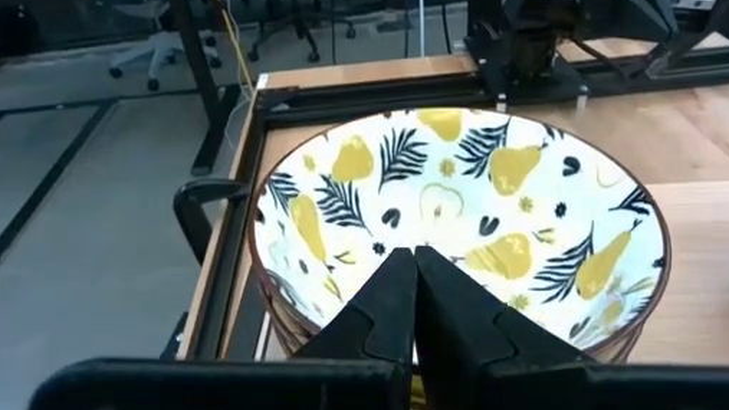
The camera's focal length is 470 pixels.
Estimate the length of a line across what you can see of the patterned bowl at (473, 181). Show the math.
Physical size ≈ 12.0 cm
Edges: (254, 224), (669, 239)
Size in pixels = √((669 - 254)² + (239 - 224)²) = 415 px
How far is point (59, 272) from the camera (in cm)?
180.8
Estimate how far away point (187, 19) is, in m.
2.155
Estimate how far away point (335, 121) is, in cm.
62.8
